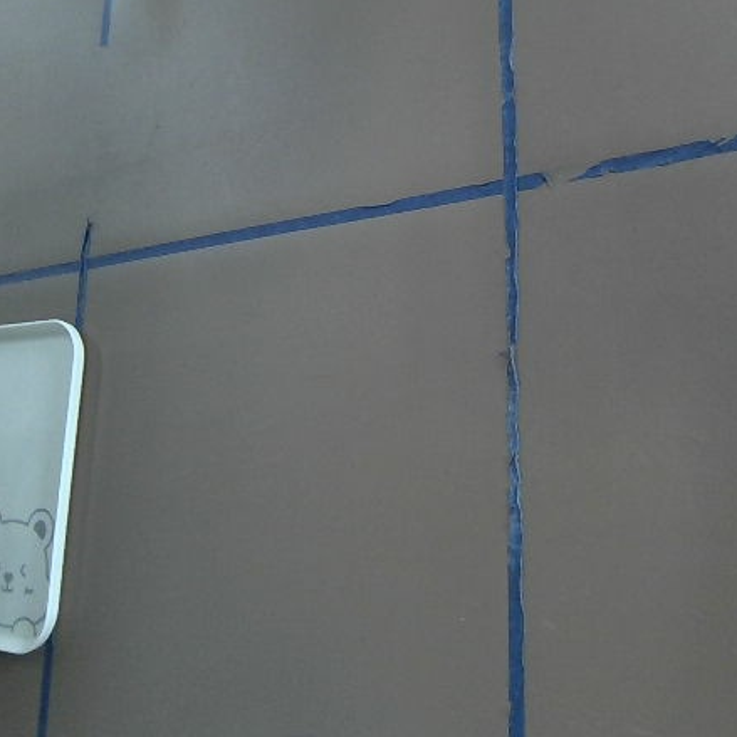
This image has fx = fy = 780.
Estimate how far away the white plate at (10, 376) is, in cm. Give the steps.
Physical size ≈ 27.1 cm
Edges: (12, 326), (12, 652)
Size in pixels = 652 - 326 = 326 px
Depth = focal length × physical size / size in pixels = 780 × 27.1 / 326 = 64.8 cm
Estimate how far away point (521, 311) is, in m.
0.477
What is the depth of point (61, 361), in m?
0.652
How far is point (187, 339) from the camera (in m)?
0.597
